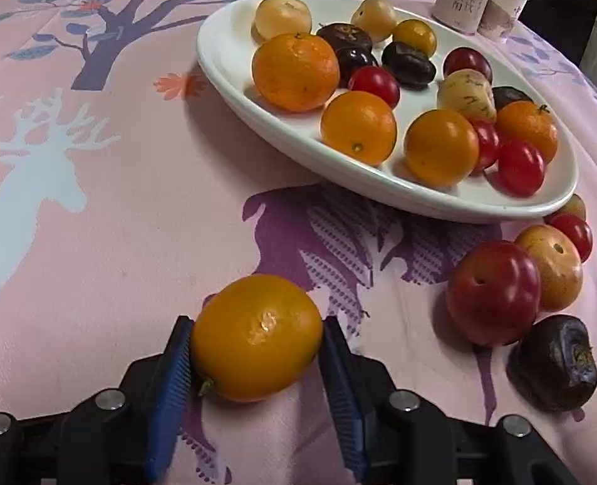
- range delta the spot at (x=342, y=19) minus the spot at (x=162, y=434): 218 mm
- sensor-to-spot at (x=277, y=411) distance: 119 mm
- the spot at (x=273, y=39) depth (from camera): 180 mm
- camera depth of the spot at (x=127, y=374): 86 mm
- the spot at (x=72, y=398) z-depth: 103 mm
